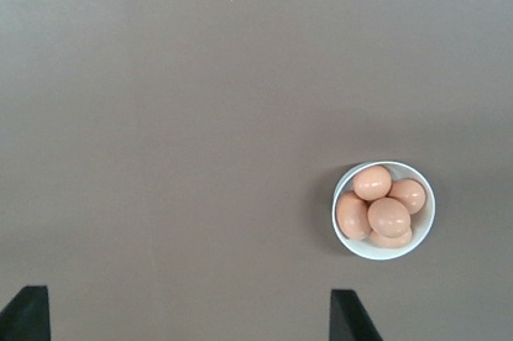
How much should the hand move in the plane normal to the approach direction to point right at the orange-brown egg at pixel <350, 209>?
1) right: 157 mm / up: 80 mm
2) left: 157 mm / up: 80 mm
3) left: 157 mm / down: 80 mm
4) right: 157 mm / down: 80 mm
4
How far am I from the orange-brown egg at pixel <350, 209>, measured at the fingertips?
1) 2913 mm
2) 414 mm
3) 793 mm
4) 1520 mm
2
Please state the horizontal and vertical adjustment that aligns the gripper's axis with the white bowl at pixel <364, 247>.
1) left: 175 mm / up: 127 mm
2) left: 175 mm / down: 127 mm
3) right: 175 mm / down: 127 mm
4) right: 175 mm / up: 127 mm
3
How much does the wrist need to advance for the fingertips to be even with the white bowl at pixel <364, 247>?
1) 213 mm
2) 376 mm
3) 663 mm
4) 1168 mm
2
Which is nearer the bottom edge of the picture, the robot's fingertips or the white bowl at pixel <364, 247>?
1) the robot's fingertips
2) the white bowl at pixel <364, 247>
1
